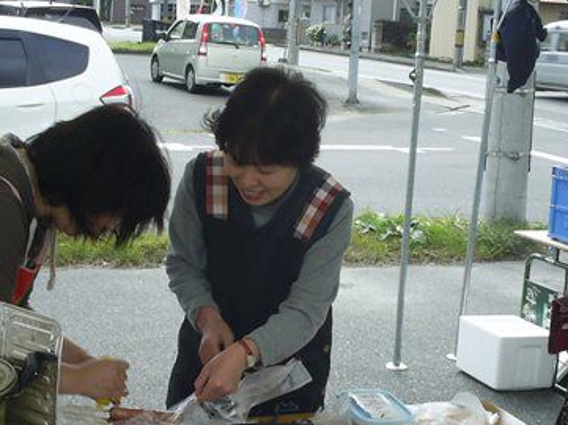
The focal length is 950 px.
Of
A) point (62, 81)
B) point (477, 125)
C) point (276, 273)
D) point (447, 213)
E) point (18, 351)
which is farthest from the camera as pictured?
point (477, 125)

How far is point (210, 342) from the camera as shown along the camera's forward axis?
2239mm

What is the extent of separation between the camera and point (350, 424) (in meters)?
2.06

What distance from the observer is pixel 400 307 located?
4931 millimetres

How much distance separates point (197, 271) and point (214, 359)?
43 centimetres

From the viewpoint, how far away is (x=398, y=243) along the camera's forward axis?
788cm

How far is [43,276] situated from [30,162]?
15.4ft

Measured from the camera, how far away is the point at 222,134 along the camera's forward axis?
2.16m

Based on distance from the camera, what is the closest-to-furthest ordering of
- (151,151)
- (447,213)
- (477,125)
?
(151,151) → (447,213) → (477,125)

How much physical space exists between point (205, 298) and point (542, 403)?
3.02 meters

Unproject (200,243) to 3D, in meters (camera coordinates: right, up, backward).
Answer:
(-0.21, -0.08, -2.41)

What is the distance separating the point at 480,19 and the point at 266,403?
3435 cm

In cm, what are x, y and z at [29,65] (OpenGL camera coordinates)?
(-191, 110, -723)

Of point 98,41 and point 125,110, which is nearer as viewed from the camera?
point 125,110

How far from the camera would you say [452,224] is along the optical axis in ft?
27.8

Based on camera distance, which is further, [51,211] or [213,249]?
[213,249]

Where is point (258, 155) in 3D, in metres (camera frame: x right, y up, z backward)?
(-0.05, 0.13, -2.09)

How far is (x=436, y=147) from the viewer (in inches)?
563

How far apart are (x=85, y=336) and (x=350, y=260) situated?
2.64m

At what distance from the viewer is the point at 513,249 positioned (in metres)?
7.98

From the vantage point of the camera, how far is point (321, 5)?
50614 millimetres

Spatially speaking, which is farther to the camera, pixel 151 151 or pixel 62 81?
pixel 62 81

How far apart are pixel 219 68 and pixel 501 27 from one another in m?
13.1
